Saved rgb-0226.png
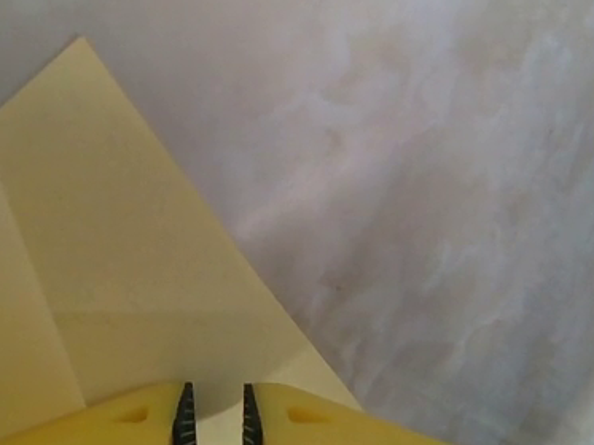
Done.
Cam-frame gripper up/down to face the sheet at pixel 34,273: up
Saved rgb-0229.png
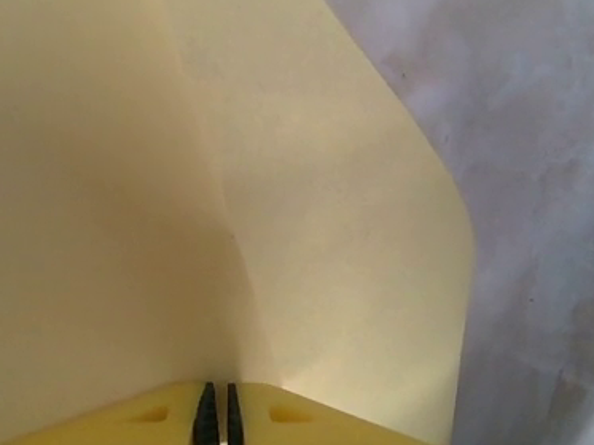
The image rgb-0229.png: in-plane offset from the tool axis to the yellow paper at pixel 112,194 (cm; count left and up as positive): +1, +4
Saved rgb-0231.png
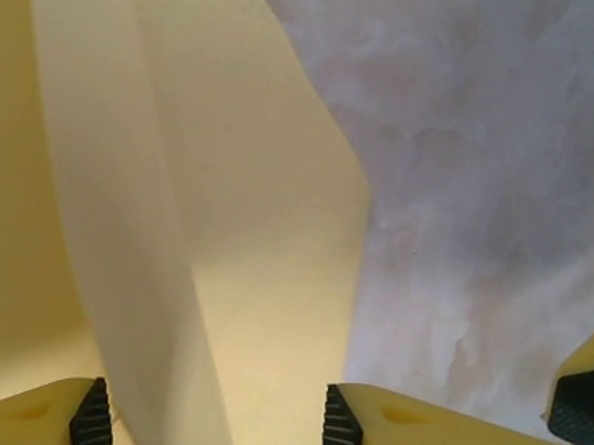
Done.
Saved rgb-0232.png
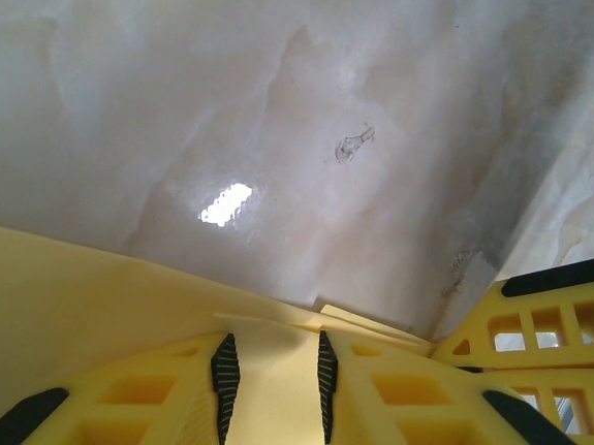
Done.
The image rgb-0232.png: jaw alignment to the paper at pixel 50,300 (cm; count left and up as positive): +4, +3
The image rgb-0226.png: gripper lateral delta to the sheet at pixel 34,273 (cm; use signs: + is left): +2
